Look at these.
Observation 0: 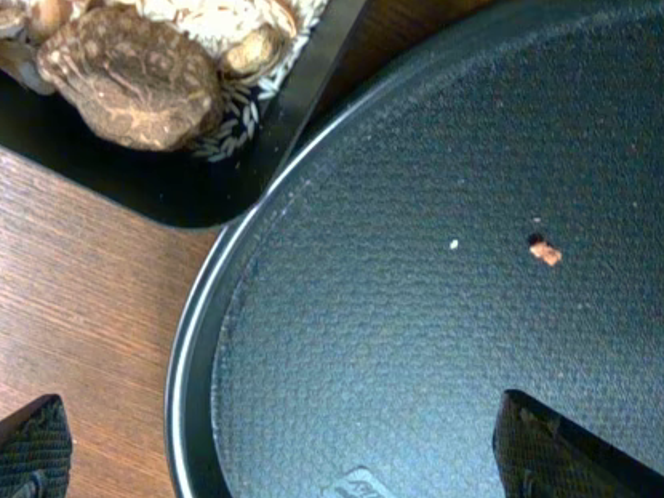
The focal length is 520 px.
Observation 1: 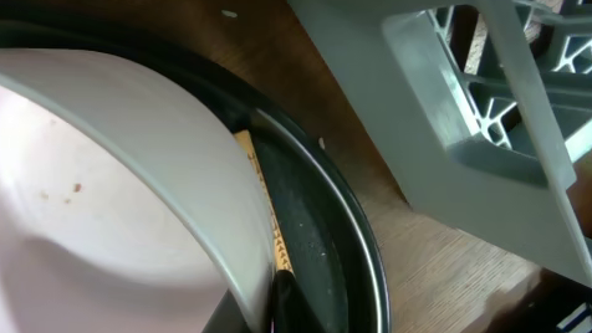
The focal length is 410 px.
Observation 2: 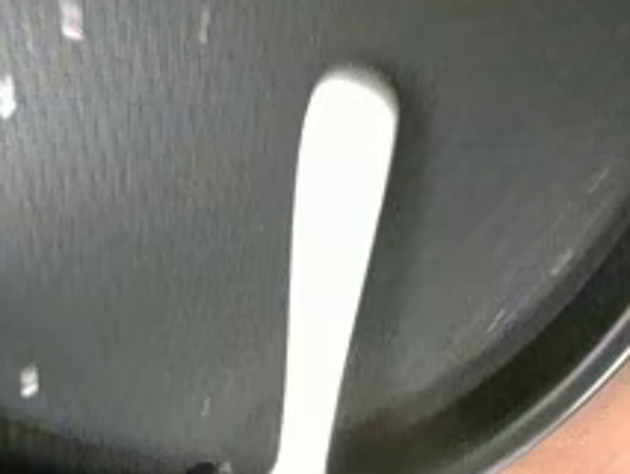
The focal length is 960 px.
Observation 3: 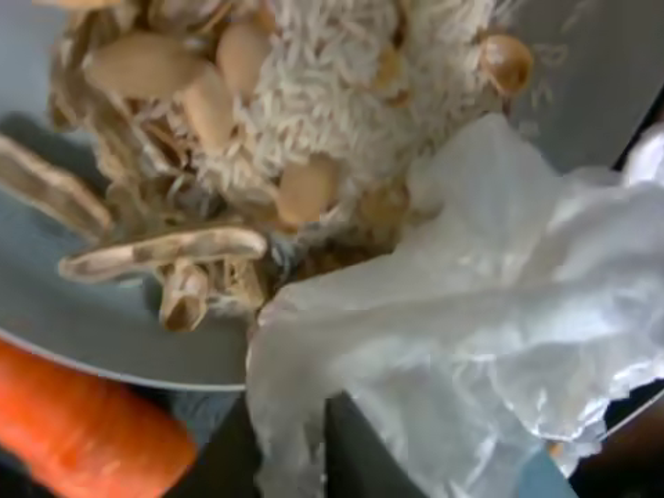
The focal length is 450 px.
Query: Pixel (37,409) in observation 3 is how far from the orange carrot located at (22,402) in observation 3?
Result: Approximately 0.2 inches.
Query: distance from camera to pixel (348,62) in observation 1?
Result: Approximately 6.4 inches.
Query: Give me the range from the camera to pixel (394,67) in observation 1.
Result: Approximately 5.3 inches.
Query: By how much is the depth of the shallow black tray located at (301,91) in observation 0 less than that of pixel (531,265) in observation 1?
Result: 4.4 inches.
